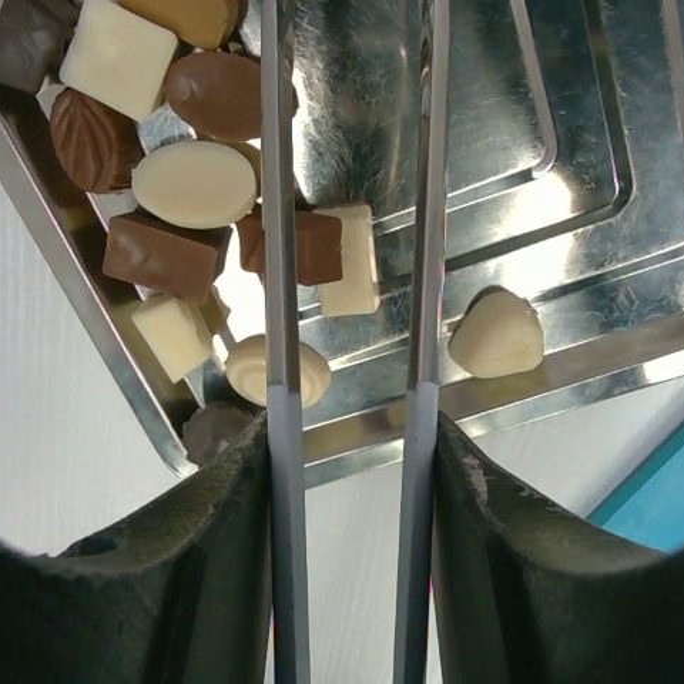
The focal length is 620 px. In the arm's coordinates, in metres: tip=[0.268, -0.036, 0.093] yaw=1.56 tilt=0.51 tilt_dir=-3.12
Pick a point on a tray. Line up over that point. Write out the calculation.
Tray: at (647, 157)
Going straight down, the gripper lands at: (359, 312)
Error right in the picture ≈ 0.096 m
Error up in the picture ≈ 0.055 m
Picture right, in the arm's axes = (cos(yaw), sin(yaw)) = (cos(1.56), sin(1.56)) = (0.011, 1.000)
Picture up, in the arm's axes = (-sin(yaw), cos(yaw)) = (-1.000, 0.011)
Move = error right * picture right + error up * picture up = 0.096 * (0.011, 1.000) + 0.055 * (-1.000, 0.011) = (-0.054, 0.097) m
New position = tip + move = (0.268, -0.036) + (-0.054, 0.097) = (0.214, 0.061) m
Distance to move = sqrt((-0.054)^2 + 0.097^2) = 0.111 m
Lined up to begin with (within 0.02 m)? 0.111 >= 0.02, so no
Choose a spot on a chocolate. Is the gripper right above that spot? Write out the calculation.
Chocolate: at (164, 257)
Going straight down, the gripper lands at: (359, 312)
Error right in the picture ≈ -0.063 m
Error up in the picture ≈ 0.025 m
Picture right, in the arm's axes = (cos(yaw), sin(yaw)) = (cos(1.56), sin(1.56)) = (0.011, 1.000)
Picture up, in the arm's axes = (-sin(yaw), cos(yaw)) = (-1.000, 0.011)
Move = error right * picture right + error up * picture up = -0.063 * (0.011, 1.000) + 0.025 * (-1.000, 0.011) = (-0.026, -0.063) m
New position = tip + move = (0.268, -0.036) + (-0.026, -0.063) = (0.242, -0.099) m
Distance to move = sqrt((-0.026)^2 + (-0.063)^2) = 0.068 m
Lined up (within 0.02 m)? 0.068 >= 0.02, so no
